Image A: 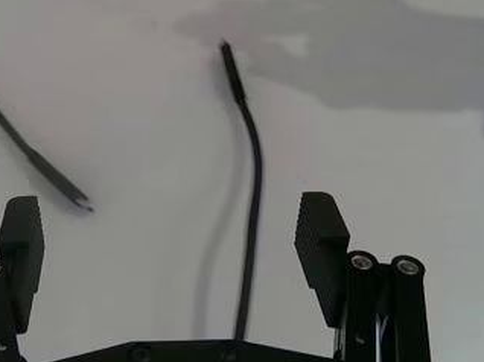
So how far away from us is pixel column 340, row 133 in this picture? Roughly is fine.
32 centimeters
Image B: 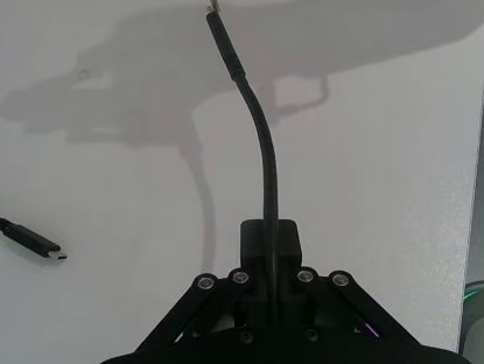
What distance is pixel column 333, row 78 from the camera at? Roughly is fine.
29 centimeters
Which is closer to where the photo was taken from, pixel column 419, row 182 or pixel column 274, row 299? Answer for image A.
pixel column 274, row 299
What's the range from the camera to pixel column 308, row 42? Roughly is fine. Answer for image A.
36 centimeters
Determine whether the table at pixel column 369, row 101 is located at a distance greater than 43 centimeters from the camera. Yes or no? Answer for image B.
no
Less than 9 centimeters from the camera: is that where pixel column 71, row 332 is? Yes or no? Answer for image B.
no
